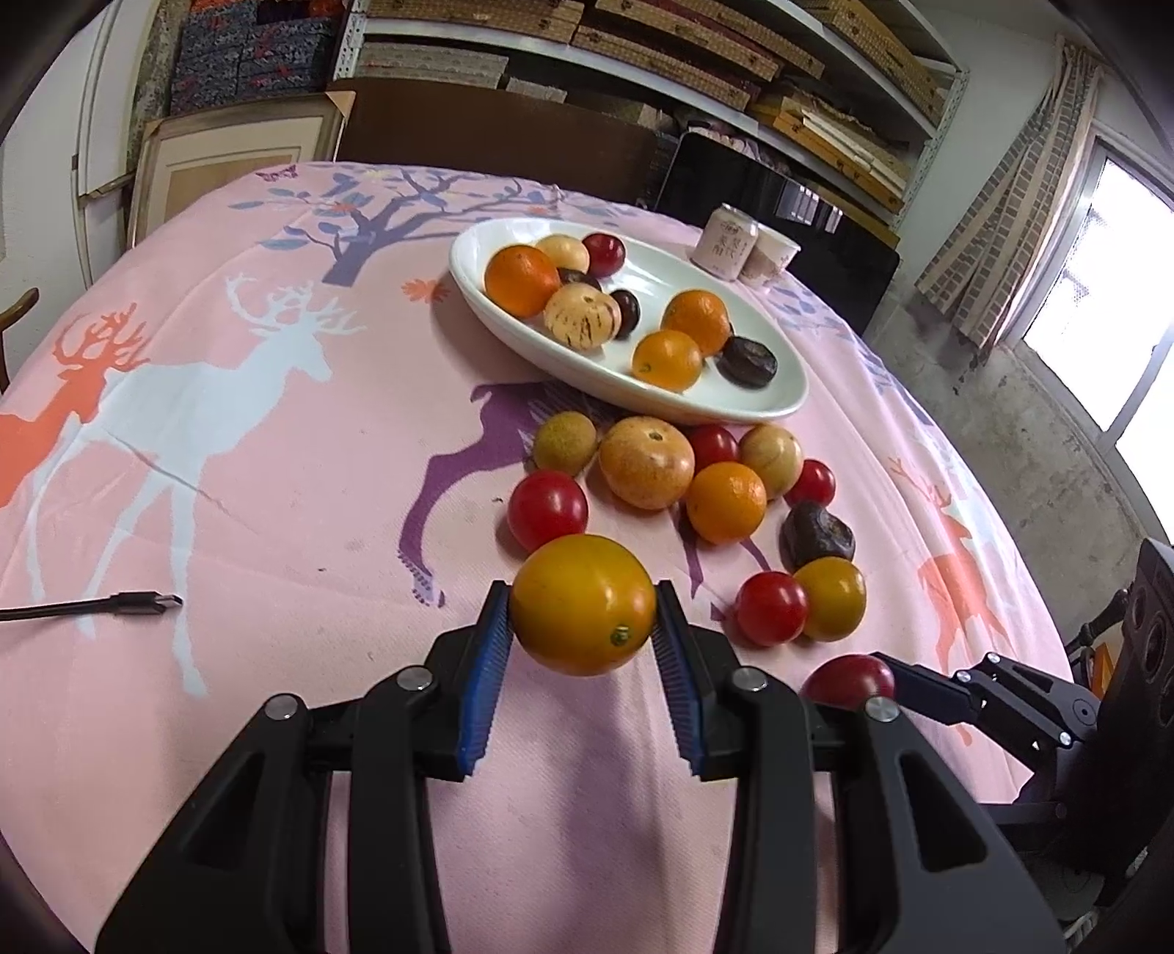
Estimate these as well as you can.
In the real world, how wide is the yellow-orange tomato?
Options: 2.3 centimeters | 3.5 centimeters
=> 3.5 centimeters
What distance is the yellow-orange tomato from the camera at?
Options: 1.1 centimeters | 2.4 centimeters | 4.9 centimeters | 10.0 centimeters
=> 10.0 centimeters
Where along the depth axis is the white oval plate, counting from the camera?
Options: 28.4 centimeters | 48.3 centimeters
=> 28.4 centimeters
